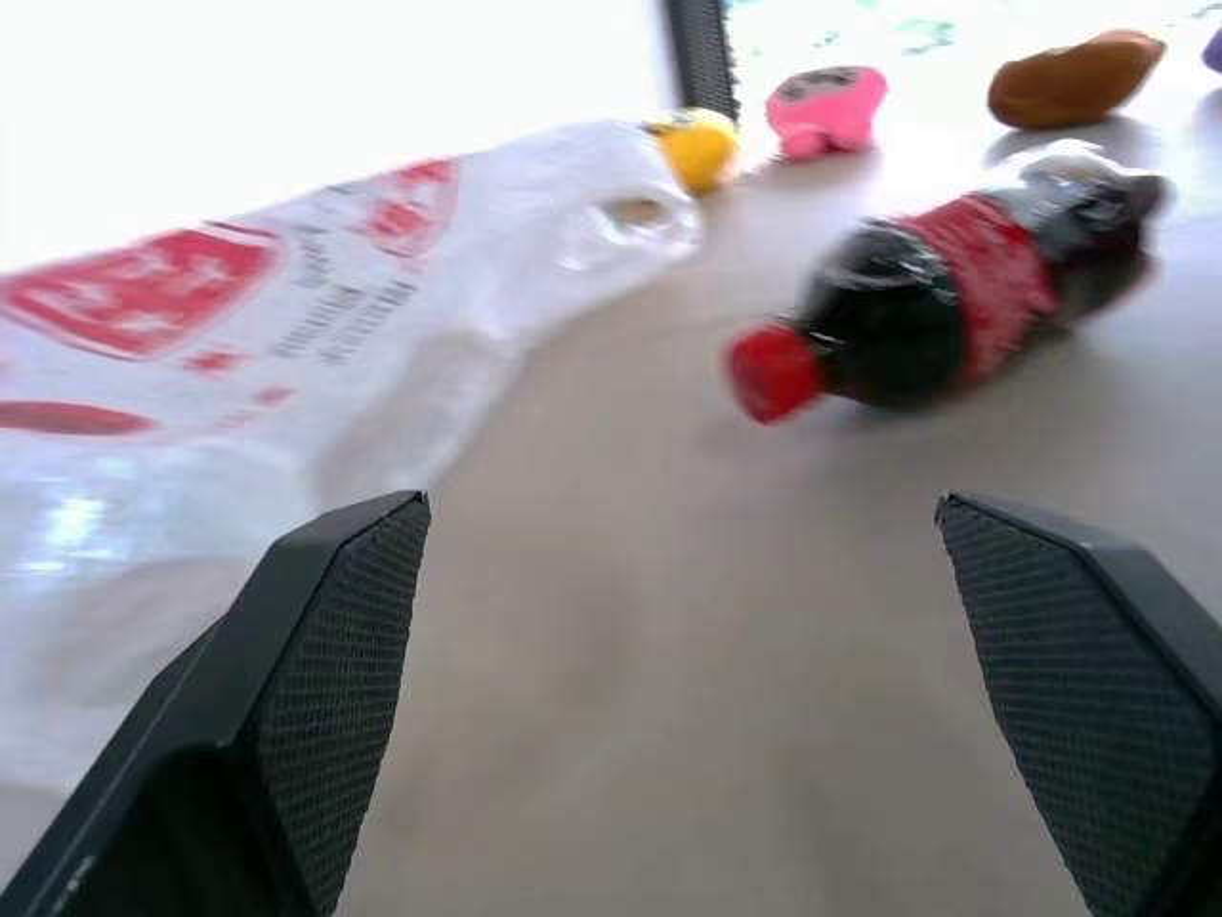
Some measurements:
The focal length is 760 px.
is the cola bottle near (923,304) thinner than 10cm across Yes.
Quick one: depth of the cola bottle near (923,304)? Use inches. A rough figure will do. 9in from the camera.
